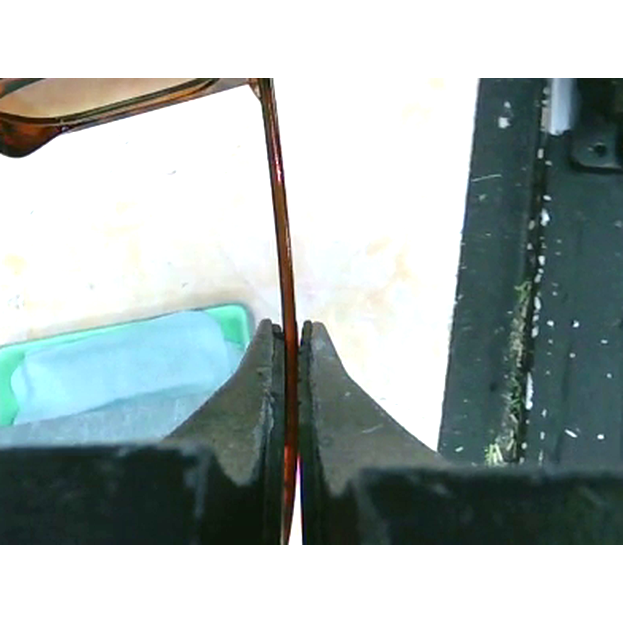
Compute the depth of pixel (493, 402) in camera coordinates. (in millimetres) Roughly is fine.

343 millimeters.

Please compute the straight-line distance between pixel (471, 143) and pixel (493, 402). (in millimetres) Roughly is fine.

147 millimeters.

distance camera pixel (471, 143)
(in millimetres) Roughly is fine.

355 millimeters.

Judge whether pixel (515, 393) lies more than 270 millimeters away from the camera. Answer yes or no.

Yes.

